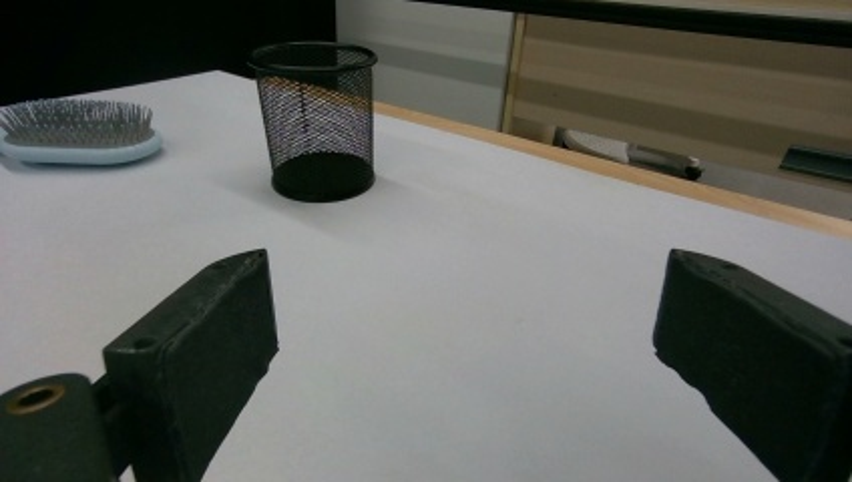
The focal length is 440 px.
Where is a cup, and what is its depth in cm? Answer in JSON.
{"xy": [314, 119], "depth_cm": 29.2}
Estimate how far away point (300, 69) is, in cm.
27.1
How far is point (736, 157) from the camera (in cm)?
120.5
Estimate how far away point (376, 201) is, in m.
0.332
